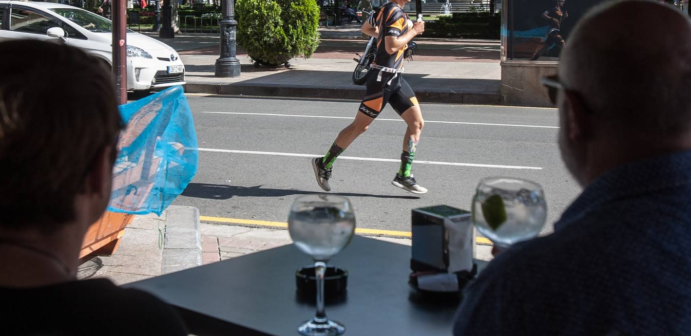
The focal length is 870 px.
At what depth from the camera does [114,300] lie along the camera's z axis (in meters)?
1.44

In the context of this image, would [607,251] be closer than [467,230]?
Yes

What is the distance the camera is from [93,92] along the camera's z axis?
1428 mm

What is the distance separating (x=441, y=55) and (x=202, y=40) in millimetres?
9561

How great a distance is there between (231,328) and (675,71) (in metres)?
1.30

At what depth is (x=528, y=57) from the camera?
1393 centimetres

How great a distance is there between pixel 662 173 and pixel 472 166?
7.00 meters

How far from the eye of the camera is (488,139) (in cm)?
1017

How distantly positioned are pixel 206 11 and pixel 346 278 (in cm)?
4780

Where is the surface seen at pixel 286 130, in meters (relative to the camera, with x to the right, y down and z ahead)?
(-0.72, -0.46, 10.72)

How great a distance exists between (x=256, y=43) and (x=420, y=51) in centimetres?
818

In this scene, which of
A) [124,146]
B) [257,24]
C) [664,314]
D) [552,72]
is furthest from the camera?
[257,24]

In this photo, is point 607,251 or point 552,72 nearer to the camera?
point 607,251

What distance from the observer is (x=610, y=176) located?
151 centimetres

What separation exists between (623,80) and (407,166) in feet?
18.5

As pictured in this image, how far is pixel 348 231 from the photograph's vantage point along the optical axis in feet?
7.27

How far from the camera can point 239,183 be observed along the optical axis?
777 cm

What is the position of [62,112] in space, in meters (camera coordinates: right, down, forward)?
(-0.45, -0.09, 1.38)

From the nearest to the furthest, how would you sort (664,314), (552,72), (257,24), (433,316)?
(664,314) < (433,316) < (552,72) < (257,24)

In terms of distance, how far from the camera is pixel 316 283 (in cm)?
247

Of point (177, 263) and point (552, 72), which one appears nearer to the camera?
point (177, 263)

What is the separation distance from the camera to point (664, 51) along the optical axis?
1486mm

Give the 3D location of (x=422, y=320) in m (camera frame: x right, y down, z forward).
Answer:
(0.20, 0.40, 2.30)
